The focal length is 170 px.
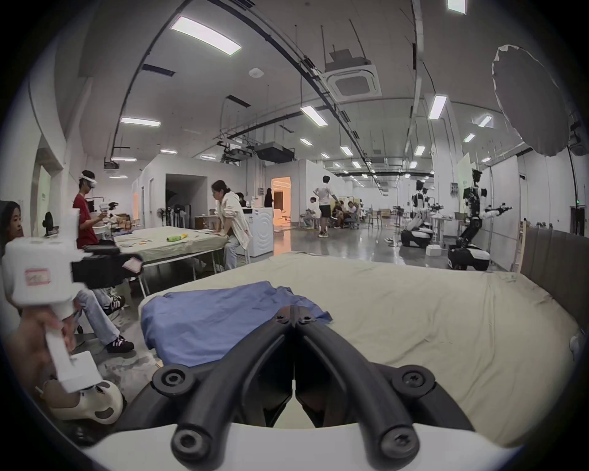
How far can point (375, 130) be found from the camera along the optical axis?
7.06m

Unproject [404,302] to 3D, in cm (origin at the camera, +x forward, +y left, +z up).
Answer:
(56.9, -43.3, -26.1)

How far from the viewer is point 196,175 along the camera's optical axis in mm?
6138

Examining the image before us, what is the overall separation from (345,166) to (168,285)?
885.4 centimetres

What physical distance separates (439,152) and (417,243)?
3.83 m

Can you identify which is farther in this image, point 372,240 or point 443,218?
point 372,240

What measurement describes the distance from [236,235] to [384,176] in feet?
25.20

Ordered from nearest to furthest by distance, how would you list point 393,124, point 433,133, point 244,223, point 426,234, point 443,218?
point 244,223
point 443,218
point 426,234
point 433,133
point 393,124

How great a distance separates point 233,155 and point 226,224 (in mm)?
6709

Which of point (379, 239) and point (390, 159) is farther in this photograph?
point (390, 159)

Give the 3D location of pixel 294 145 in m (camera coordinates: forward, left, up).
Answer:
(8.691, 0.023, 4.931)

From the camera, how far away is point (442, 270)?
849 mm

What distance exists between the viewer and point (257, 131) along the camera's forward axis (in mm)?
7363

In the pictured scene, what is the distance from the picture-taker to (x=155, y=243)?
128.3 cm

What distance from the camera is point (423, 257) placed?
2707 mm

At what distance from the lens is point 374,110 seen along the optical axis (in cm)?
564.1

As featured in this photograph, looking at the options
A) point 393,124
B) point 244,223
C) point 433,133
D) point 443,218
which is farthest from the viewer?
point 393,124

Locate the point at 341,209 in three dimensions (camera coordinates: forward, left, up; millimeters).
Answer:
(7119, -1993, 1120)

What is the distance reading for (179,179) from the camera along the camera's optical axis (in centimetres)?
606.7

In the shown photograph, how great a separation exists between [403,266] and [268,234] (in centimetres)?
251.4

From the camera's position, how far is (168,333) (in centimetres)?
36.4

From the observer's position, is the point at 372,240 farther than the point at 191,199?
No

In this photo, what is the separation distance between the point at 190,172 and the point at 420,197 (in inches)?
300.04
